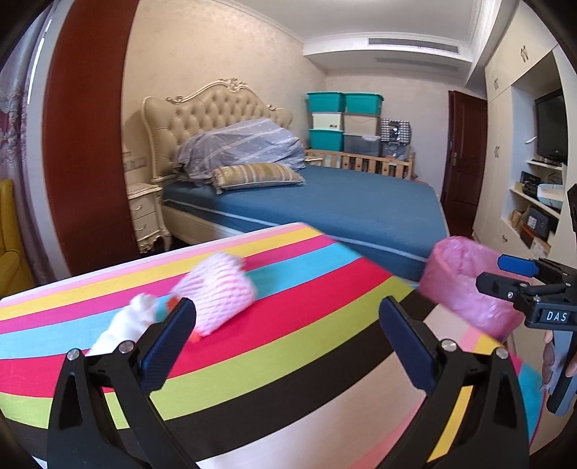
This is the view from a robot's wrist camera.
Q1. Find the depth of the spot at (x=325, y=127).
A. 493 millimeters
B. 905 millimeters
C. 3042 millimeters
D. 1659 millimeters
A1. C. 3042 millimeters

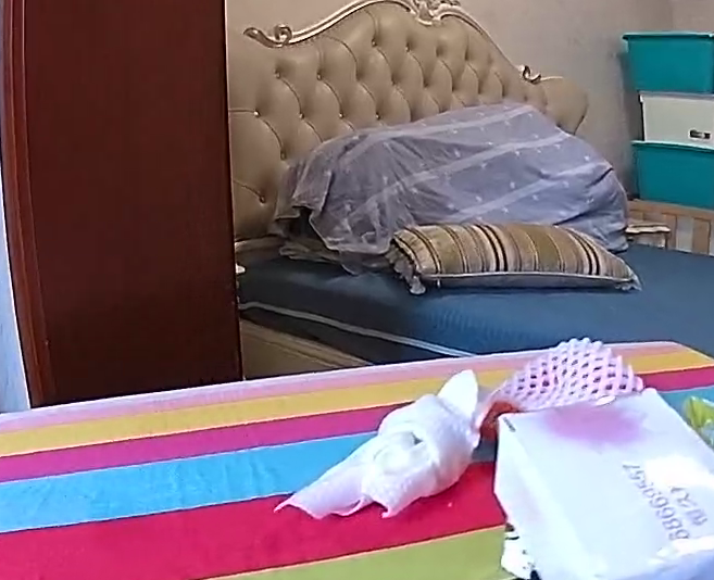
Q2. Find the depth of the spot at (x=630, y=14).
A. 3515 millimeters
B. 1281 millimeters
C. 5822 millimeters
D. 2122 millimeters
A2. A. 3515 millimeters

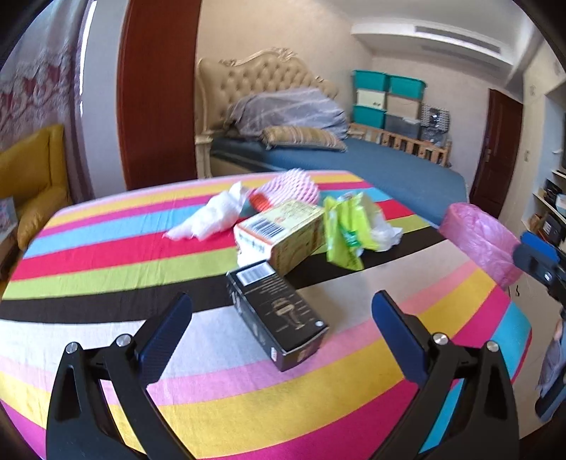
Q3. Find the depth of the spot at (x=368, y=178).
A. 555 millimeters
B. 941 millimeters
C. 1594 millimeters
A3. B. 941 millimeters

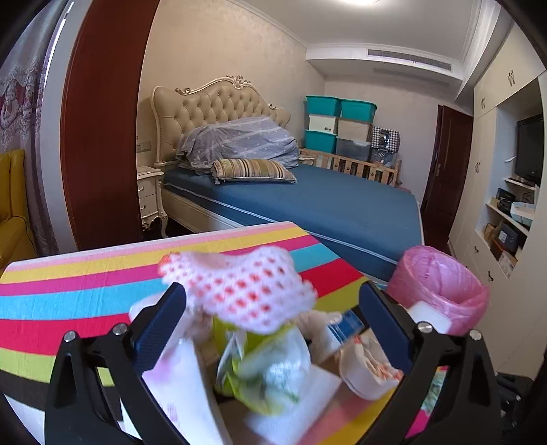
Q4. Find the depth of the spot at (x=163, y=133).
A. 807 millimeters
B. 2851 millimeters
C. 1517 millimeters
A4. C. 1517 millimeters

